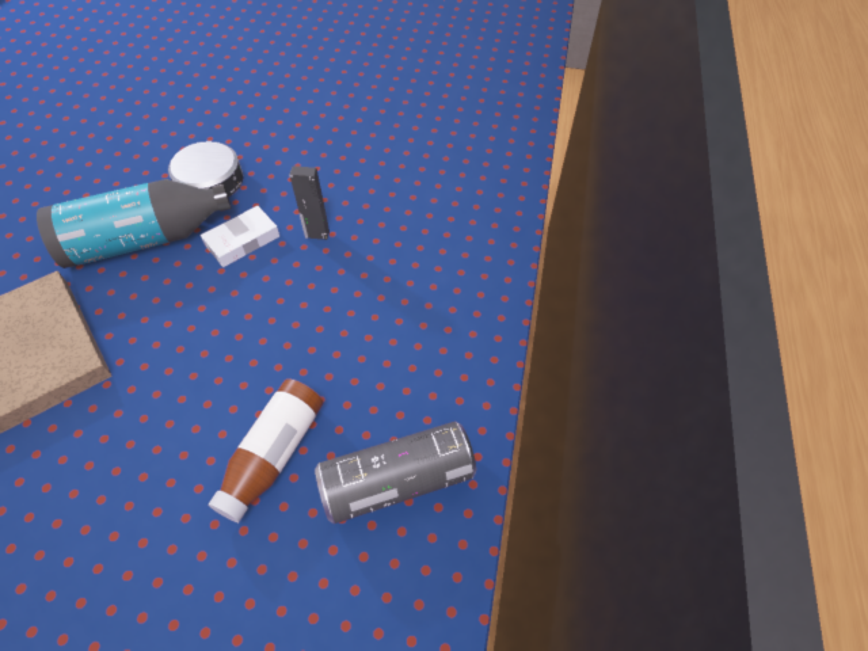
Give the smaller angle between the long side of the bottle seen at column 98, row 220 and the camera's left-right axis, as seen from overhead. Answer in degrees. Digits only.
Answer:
20
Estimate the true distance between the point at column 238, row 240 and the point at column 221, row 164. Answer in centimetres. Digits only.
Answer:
11.9
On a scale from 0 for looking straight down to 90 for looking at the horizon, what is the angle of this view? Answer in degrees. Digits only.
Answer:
34
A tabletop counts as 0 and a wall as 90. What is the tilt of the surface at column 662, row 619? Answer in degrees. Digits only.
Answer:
90
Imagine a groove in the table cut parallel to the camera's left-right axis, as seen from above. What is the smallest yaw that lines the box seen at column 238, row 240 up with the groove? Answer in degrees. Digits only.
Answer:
40
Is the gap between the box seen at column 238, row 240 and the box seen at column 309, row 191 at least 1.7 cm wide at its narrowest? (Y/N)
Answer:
Y
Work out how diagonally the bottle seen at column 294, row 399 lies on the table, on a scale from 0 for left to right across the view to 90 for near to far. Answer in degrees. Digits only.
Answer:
65
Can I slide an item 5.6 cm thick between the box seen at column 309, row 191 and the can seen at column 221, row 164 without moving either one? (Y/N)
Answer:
Y
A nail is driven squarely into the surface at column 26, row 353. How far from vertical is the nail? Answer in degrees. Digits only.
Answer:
0
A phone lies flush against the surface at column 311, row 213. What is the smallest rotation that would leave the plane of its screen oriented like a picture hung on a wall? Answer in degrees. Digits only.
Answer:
0
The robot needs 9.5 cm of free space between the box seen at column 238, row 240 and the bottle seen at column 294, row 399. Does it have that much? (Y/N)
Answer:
Y
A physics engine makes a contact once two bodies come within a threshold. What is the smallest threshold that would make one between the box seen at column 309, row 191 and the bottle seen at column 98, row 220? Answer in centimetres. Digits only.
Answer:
8.8
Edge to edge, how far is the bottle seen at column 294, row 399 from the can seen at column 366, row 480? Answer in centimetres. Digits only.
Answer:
3.2
